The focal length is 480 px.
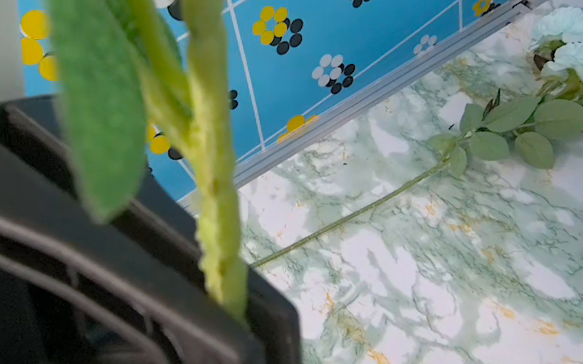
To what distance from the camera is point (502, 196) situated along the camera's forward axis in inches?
20.54

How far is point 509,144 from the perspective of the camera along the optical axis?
0.54 m

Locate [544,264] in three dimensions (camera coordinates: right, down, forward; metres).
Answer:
(0.228, 0.073, 0.476)

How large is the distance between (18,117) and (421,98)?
0.56 meters

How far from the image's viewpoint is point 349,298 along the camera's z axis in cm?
49.3

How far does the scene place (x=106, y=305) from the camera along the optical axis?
0.229 feet

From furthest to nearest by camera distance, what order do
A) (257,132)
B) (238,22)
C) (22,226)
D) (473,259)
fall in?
(257,132) → (238,22) → (473,259) → (22,226)

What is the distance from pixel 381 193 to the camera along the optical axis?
0.56 metres

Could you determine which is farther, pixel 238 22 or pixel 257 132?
pixel 257 132

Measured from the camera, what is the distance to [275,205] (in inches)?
22.67

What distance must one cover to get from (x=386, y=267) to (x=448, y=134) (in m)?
0.17

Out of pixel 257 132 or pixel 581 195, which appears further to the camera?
pixel 257 132

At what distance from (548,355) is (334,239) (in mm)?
212

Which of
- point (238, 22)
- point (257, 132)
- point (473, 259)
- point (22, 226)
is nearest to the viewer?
point (22, 226)

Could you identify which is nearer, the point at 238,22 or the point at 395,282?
the point at 395,282

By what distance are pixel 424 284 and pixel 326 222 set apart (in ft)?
0.40

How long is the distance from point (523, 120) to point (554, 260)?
13.4 centimetres

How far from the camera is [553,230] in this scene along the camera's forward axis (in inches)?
19.32

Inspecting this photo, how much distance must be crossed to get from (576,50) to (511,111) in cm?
8.2

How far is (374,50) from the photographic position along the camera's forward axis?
2.245 ft

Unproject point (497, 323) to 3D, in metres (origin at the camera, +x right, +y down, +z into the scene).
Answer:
(0.180, 0.120, 0.454)

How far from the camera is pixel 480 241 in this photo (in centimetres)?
50.0

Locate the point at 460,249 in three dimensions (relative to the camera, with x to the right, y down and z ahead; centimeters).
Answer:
(16.3, 6.4, 50.0)
